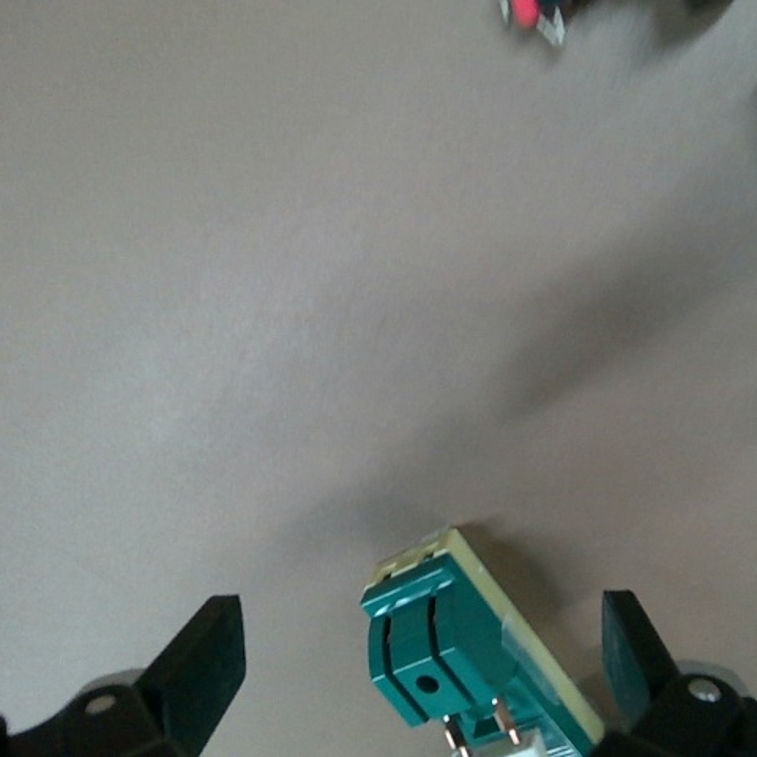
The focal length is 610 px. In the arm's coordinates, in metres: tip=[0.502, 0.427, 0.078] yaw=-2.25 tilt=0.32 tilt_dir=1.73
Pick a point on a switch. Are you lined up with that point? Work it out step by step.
Switch: pixel (445, 648)
Spot straight below the gripper: (479, 464)
Offset right in the image ≈ -0.002 m
Offset up in the image ≈ -0.050 m
Image right, in the arm's axes = (cos(yaw), sin(yaw)) = (cos(-2.25), sin(-2.25)) = (-0.628, -0.778)
Image up, in the arm's axes = (-sin(yaw), cos(yaw)) = (0.778, -0.628)
Move = offset right × image right + offset up × image up = -0.002 × (-0.628, -0.778) + (-0.050) × (0.778, -0.628) = (-0.038, 0.033) m
New position = tip + move = (0.502, 0.427) + (-0.038, 0.033) = (0.464, 0.460) m
Length of the move = √((-0.038)² + 0.033²) = 0.050 m
Lined up (within 0.02 m)? 0.050 ≥ 0.02, so no
